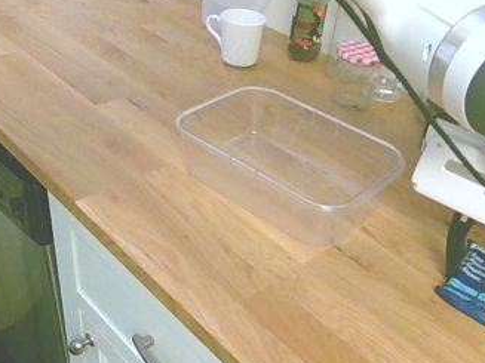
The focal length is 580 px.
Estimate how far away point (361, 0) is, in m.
0.467
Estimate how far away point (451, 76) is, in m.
0.432
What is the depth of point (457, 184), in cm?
58.4
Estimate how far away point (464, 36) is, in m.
0.426
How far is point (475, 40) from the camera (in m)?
0.418
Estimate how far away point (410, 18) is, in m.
0.475
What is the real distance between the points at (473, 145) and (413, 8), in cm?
15.8
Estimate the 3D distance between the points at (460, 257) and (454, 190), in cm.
8.2
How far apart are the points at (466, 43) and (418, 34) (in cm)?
5.0
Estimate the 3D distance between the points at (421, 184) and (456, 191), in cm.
3.7
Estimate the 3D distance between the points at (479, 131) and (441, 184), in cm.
16.4
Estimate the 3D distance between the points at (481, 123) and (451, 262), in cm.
24.6
